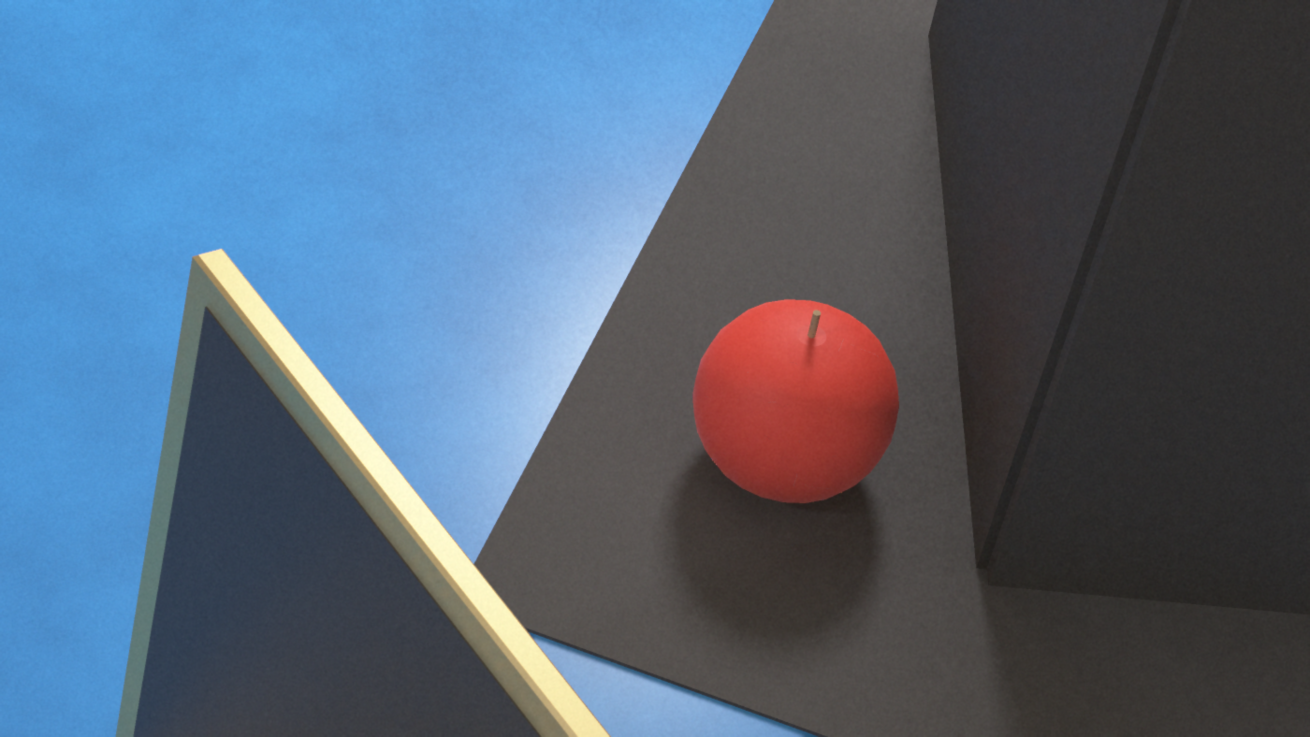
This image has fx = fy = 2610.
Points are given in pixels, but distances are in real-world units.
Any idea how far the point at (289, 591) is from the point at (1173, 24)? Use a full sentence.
The real-world distance between the point at (289, 591) and the point at (1173, 24) is approximately 0.273 m.
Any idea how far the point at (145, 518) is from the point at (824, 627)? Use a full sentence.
The real-world distance between the point at (145, 518) and the point at (824, 627) is approximately 0.216 m.
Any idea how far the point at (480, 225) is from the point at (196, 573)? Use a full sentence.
The real-world distance between the point at (480, 225) and the point at (196, 573) is approximately 0.302 m.
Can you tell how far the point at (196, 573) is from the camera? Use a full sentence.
The distance between the lens and the point at (196, 573) is 0.649 m.
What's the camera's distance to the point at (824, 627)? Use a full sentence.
Measured from the camera, the point at (824, 627) is 0.821 m away.
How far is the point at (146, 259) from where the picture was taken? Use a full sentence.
The point at (146, 259) lies at roughly 0.897 m from the camera.
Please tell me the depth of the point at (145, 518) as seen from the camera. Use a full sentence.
The camera is separated from the point at (145, 518) by 0.819 m.
